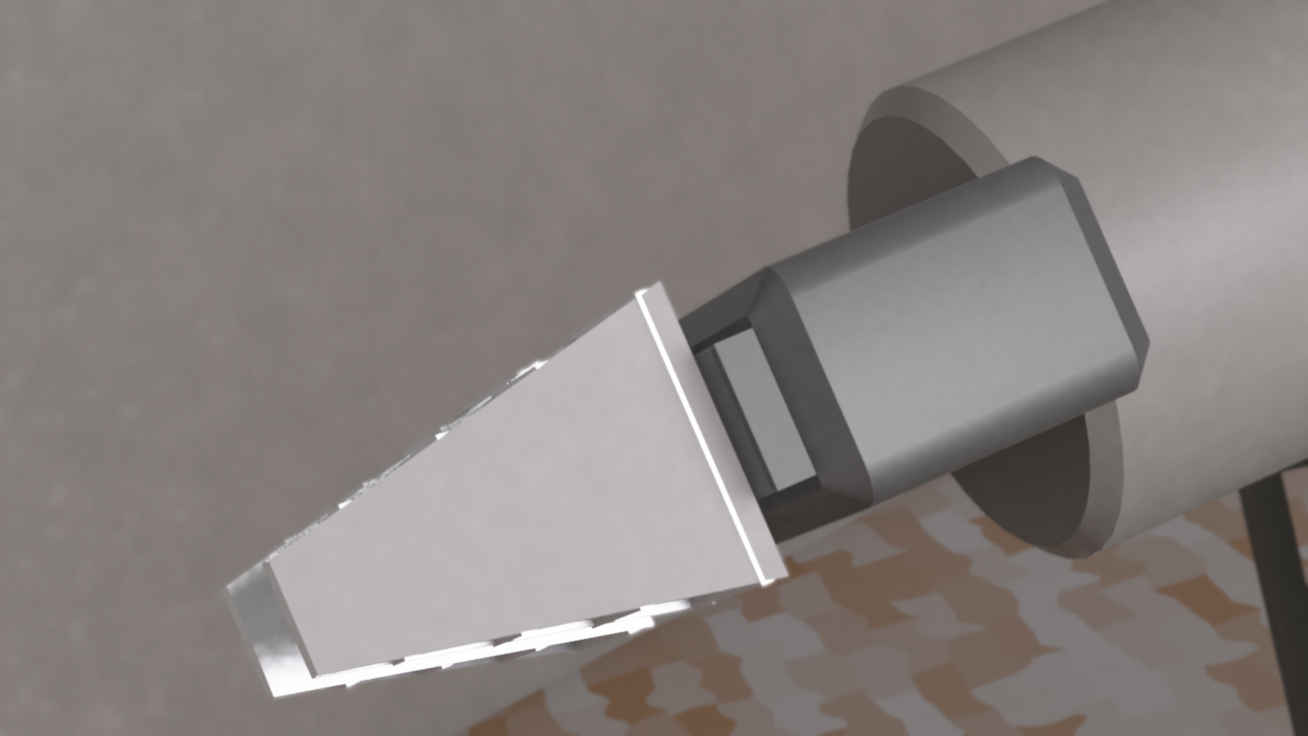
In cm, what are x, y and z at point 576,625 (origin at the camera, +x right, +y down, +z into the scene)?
(-0.9, 3.1, 49.3)

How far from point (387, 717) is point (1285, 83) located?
3474 millimetres

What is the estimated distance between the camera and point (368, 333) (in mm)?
3924

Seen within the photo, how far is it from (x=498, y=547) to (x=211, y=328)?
335.3cm

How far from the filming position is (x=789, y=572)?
4.23 meters

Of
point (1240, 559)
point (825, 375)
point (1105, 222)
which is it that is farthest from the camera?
point (1240, 559)

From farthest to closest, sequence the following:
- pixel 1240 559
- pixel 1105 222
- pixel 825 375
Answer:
pixel 1240 559, pixel 1105 222, pixel 825 375

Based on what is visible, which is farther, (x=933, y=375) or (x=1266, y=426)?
(x=1266, y=426)

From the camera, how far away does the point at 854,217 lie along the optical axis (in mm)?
549

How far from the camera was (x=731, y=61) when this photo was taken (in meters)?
4.22

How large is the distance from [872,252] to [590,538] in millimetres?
47

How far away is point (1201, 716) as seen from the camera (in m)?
3.54

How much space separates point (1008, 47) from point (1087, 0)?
13.363 feet

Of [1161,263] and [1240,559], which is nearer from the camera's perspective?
[1161,263]

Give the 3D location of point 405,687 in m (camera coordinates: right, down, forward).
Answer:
(-0.241, 0.310, 3.964)

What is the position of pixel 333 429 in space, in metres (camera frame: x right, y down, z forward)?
(-0.306, 0.058, 3.900)

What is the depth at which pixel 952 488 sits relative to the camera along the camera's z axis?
14.335 ft

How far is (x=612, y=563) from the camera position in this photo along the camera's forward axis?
0.47 m

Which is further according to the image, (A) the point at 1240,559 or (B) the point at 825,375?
(A) the point at 1240,559

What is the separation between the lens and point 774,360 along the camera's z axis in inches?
18.34

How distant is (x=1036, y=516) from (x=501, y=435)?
0.288 feet

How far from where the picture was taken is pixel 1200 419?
20.06 inches

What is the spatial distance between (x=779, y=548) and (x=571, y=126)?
519 millimetres
